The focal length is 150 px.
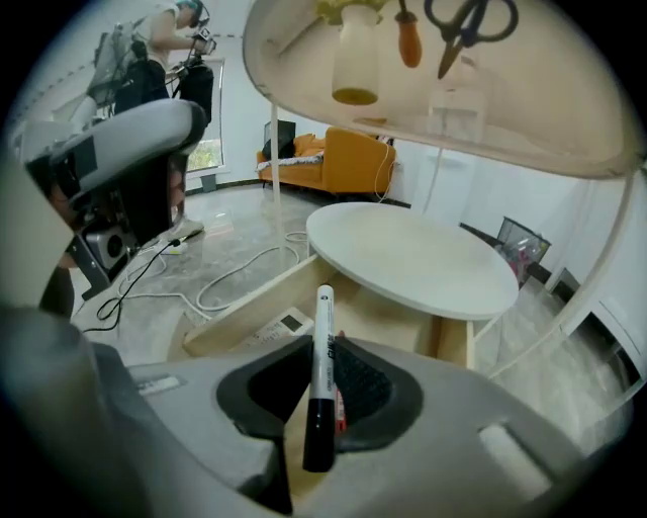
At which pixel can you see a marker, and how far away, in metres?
[325, 325], 0.116 metres

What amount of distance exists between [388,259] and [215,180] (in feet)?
10.374

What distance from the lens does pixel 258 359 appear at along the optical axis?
0.217 ft

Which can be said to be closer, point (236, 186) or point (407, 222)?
point (407, 222)

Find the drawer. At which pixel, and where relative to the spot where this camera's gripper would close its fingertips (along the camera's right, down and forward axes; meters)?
(245, 312), offset (-0.086, 0.008, 0.051)

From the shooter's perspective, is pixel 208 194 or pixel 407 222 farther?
pixel 208 194

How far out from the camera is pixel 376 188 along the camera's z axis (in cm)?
114.5

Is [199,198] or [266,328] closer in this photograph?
[266,328]

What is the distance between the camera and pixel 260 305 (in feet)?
0.570

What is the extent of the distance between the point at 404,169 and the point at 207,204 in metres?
1.942

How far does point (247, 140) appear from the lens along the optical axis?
2224mm

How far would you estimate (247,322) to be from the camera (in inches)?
6.43

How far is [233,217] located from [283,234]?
0.532 metres

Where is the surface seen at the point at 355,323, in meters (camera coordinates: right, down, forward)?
(0.045, 0.098, 0.222)

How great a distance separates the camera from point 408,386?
0.044 m

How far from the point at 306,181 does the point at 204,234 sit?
0.795 m

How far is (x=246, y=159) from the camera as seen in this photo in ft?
7.887

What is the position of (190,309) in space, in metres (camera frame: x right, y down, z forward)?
(-0.355, 0.130, 0.310)

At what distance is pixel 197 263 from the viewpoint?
479mm
